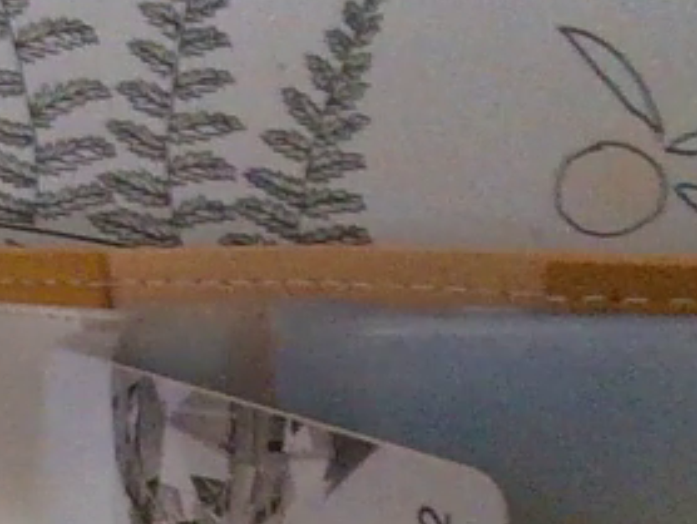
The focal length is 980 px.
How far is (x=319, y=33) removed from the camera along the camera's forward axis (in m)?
0.096

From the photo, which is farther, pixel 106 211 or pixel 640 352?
pixel 106 211

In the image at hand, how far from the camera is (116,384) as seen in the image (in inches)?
3.65

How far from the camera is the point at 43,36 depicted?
10.8 cm

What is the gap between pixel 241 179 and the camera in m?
0.100

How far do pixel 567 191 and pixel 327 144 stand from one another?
0.023 metres

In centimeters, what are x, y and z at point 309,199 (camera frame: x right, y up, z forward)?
(-0.4, 0.6, 9.7)

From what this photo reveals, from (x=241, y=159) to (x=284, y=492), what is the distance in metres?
0.034

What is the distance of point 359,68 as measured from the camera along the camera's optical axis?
0.094 meters

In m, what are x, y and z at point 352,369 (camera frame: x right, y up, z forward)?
(0.000, -0.010, 0.093)

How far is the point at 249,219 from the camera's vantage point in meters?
0.100

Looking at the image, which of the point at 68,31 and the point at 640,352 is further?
the point at 68,31

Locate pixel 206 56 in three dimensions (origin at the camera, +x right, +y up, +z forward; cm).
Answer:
(-1.4, 2.1, 10.0)

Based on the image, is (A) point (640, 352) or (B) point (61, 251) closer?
(A) point (640, 352)

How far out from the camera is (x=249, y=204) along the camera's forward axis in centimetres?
9.9

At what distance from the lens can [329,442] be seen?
82 millimetres

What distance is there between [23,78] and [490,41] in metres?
0.052

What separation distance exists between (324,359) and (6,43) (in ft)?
0.174

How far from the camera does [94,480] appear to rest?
9.5 centimetres

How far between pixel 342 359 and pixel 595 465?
0.079ft
